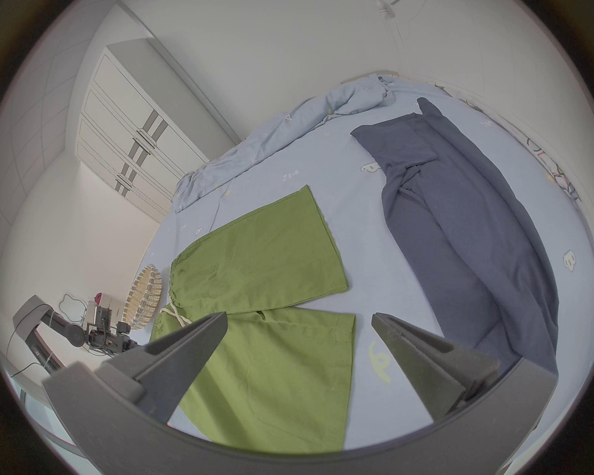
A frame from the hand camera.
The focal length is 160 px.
is the surface at [324, 164] more distant from the lens than the surface at [348, 179]
Reply YES or NO.
YES

Report the depth value at the surface at [253, 168]. Say it as you would aloud.
six hundred twelve millimetres

What's the camera depth reading for the surface at [376, 156]? Say it as you would aloud.
three hundred six millimetres

